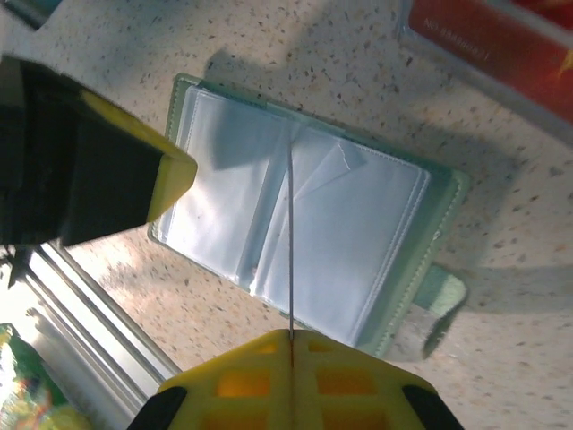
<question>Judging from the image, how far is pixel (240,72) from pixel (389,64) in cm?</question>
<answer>Somewhere around 7.6 cm.</answer>
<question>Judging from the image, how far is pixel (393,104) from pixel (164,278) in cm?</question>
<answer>Somewhere around 17.8 cm.</answer>
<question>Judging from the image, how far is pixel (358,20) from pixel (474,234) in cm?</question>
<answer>Somewhere around 10.6 cm.</answer>
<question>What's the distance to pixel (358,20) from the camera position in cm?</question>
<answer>I'd estimate 15.3 cm.</answer>
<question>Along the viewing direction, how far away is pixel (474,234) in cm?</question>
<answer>I'd say 14.8 cm.</answer>
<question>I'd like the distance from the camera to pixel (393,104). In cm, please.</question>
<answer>That's 15.3 cm.</answer>
